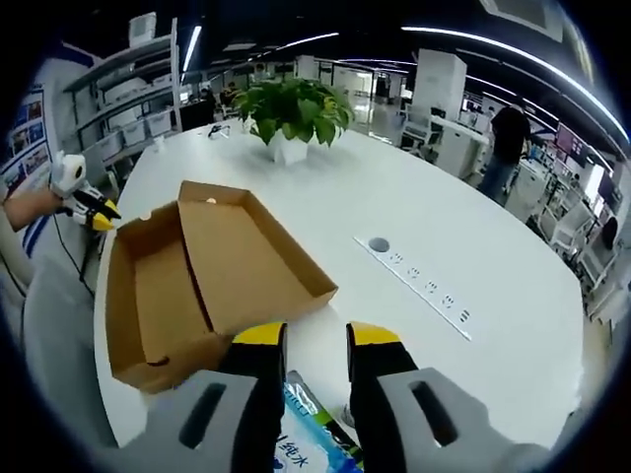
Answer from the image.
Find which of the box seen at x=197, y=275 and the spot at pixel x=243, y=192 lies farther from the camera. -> The spot at pixel x=243, y=192 is farther.
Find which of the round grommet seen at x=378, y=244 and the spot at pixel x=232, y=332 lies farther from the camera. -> The round grommet seen at x=378, y=244 is farther.
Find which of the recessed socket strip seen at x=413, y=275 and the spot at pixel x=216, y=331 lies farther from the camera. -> The recessed socket strip seen at x=413, y=275 is farther.
